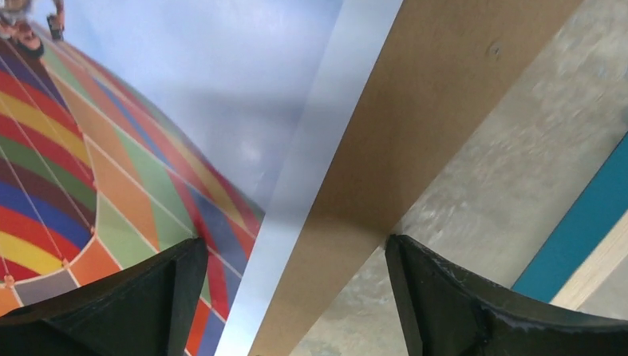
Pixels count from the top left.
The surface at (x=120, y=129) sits 125 mm from the camera.
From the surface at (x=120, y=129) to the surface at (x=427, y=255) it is 118 mm.
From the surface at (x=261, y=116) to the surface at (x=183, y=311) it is 74 mm.
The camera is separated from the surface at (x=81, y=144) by 128 mm.
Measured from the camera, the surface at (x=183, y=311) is 120 mm away.
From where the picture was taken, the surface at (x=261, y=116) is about 123 mm away.
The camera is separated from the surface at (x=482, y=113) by 125 mm.
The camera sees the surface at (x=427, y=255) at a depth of 115 mm.
